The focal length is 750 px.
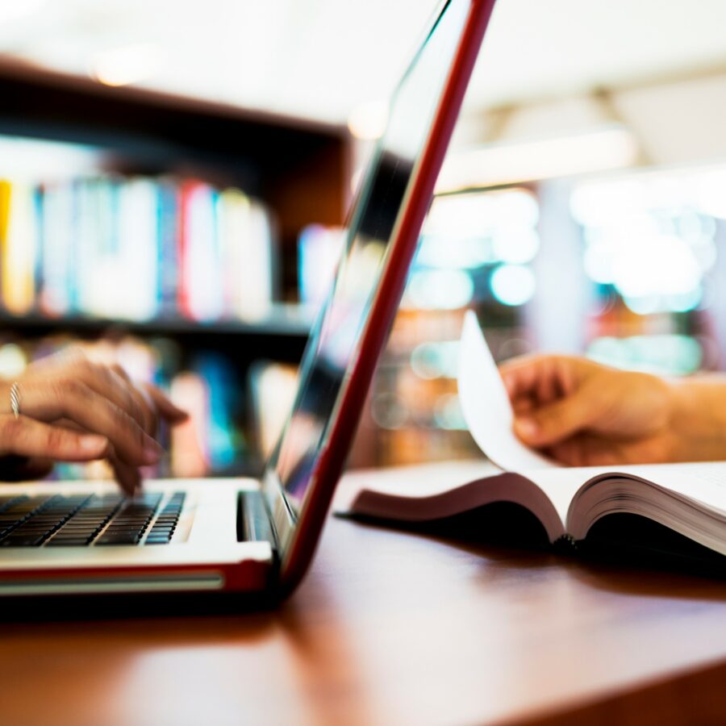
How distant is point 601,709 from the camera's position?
27 cm

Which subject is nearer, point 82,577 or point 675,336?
point 82,577

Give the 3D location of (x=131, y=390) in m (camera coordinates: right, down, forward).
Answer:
(-0.22, 0.03, 0.71)

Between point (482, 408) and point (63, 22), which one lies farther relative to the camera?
point (63, 22)

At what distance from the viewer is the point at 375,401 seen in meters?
5.07

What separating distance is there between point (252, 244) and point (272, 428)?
1.39 feet

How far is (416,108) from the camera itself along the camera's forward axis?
1.66 ft

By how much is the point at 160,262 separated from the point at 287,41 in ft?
7.71

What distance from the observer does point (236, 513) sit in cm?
56

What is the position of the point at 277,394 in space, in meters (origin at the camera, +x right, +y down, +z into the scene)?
(-0.20, 0.07, 1.72)

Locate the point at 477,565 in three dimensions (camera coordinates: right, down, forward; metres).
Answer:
(0.08, 0.14, 0.50)

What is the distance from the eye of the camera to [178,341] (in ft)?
5.78

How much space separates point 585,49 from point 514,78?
0.48 m

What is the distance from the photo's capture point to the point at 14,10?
2906 millimetres

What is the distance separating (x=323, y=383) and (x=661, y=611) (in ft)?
0.98

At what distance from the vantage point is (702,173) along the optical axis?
4164mm

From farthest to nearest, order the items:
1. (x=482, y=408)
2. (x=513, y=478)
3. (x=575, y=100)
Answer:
(x=575, y=100) → (x=482, y=408) → (x=513, y=478)

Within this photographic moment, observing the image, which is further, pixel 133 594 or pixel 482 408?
pixel 482 408

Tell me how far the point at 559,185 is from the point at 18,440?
14.8 ft

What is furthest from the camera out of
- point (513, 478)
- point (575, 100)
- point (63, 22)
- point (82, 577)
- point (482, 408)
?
point (575, 100)

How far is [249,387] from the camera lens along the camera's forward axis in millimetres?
1729

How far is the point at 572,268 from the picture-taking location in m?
4.63

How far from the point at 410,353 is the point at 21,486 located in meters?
4.37
